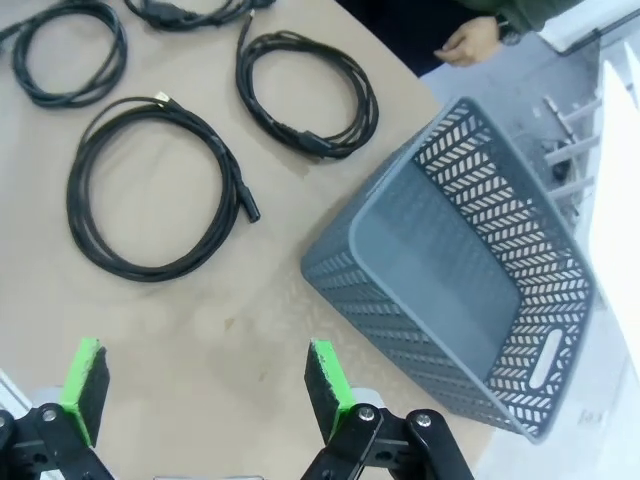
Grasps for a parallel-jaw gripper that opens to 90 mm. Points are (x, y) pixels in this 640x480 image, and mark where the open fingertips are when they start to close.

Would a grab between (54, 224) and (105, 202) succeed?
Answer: Yes

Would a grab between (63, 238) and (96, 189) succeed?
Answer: No

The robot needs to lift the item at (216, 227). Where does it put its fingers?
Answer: [[128, 93], [156, 127]]

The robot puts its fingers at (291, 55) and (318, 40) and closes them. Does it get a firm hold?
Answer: No

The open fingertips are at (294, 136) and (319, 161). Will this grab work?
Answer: No

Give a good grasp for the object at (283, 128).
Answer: [[264, 143], [282, 118]]

